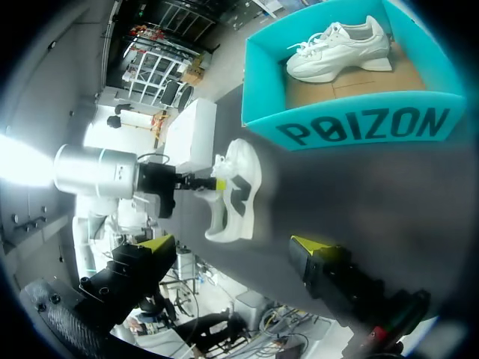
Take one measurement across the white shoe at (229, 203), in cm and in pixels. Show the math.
Real span ≈ 27.8 cm
Endpoints: (223, 242), (240, 139)
Apparent span = √((240 - 223)² + (242 - 139)²) = 104 px
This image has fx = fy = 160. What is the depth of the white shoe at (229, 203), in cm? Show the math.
Depth = focal length × real span / apparent span = 160 × 27.8 / 104 = 42.8 cm
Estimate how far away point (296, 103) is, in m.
0.340
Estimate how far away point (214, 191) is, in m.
0.371
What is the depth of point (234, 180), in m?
0.403
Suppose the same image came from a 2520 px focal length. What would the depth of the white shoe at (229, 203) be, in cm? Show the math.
Depth = focal length × real span / apparent span = 2520 × 27.8 / 104 = 673.6 cm
